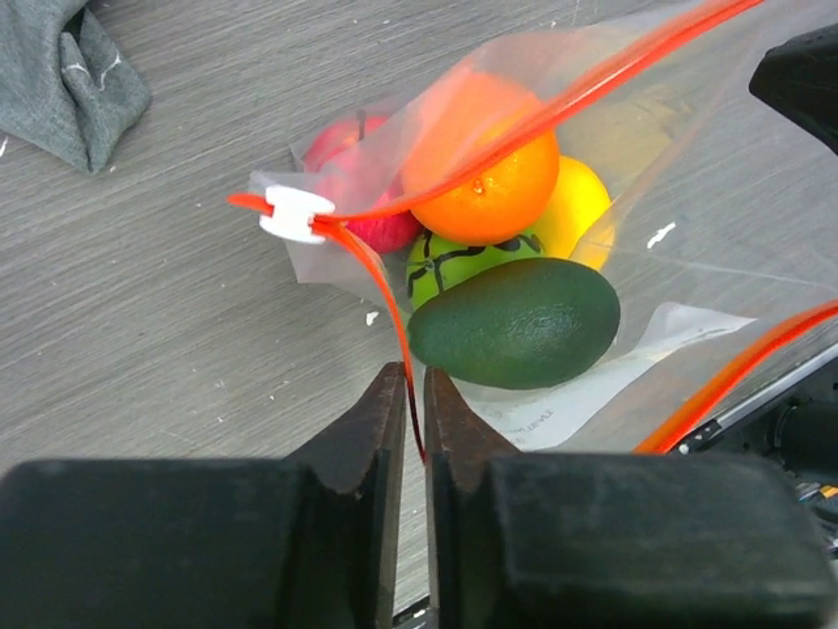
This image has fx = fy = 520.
Question: Could the fingertips reach the green fruit @ (528, 324) only by traveling more than 44 millimetres in a straight line?
Answer: Yes.

Question: Is the orange @ (473, 215) to the right of the parallel jaws?
Answer: Yes.

Question: Which vertical direction in the image is the orange @ (473, 215) from the green fruit @ (528, 324)? Answer up or down.
Answer: Up.

